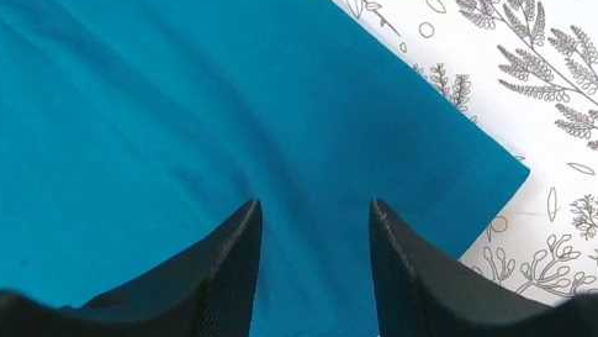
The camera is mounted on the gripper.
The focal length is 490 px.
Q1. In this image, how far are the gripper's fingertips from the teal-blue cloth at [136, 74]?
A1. 0.114 m

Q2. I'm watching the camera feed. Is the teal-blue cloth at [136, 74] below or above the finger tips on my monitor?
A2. above

